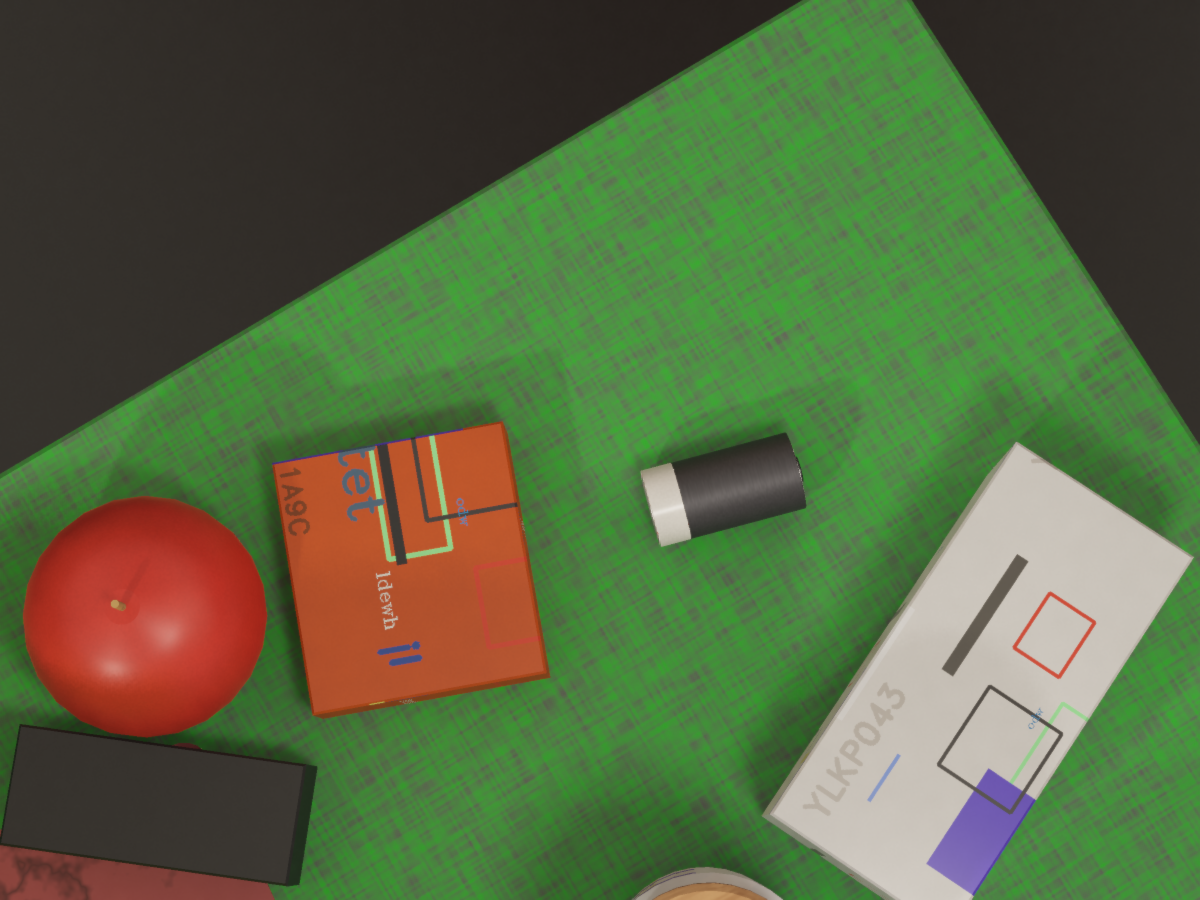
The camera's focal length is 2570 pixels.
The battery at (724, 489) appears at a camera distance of 84 cm.
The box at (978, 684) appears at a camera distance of 77 cm.
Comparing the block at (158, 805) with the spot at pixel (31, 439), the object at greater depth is the spot at pixel (31, 439).
